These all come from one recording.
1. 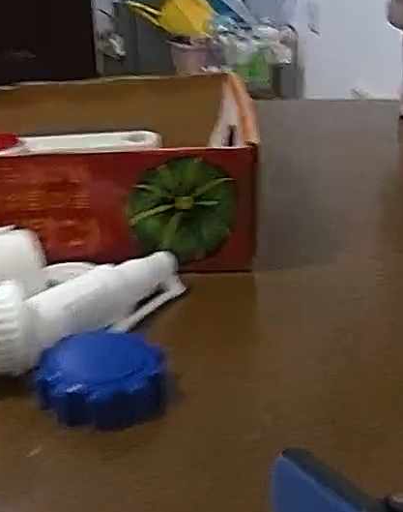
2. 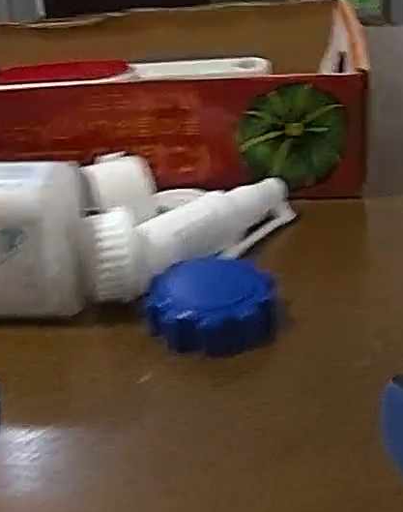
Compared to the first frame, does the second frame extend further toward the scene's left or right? Left.
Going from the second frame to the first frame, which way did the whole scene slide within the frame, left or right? Left.
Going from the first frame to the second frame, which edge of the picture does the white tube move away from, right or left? Left.
